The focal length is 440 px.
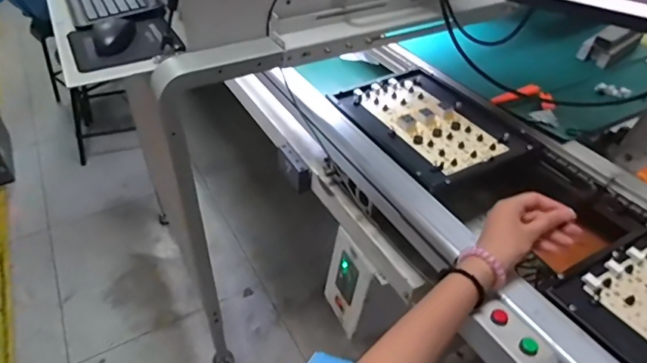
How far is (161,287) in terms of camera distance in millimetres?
1424

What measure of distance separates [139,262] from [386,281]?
1.102 metres

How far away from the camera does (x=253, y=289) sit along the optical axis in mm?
1421

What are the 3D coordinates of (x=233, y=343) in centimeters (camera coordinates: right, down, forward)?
(-27.0, 48.6, 129.5)

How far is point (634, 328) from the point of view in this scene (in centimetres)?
51.0

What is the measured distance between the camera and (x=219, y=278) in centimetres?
142.1

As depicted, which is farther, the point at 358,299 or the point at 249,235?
the point at 249,235

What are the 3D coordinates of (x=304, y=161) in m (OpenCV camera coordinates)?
(-0.040, -0.041, 0.882)

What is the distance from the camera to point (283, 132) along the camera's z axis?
0.962 metres

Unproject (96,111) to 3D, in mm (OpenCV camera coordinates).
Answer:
(-1157, -358, 2155)

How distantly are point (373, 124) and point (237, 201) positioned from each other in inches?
42.87

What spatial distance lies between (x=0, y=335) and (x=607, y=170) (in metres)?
1.623

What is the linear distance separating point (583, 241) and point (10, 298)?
5.295 ft

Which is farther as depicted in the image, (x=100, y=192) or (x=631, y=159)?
(x=100, y=192)

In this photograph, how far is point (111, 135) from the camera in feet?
6.310

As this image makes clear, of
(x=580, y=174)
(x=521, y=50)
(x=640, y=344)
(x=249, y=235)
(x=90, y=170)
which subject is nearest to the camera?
(x=640, y=344)

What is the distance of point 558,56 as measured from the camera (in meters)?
0.999

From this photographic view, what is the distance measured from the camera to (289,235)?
1.758m

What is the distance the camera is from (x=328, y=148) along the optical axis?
77.2cm

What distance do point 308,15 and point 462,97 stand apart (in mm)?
334

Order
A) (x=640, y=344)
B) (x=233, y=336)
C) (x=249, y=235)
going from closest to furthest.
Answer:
(x=640, y=344)
(x=233, y=336)
(x=249, y=235)

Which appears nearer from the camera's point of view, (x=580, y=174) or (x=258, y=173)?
(x=580, y=174)

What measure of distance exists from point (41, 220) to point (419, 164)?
1590mm
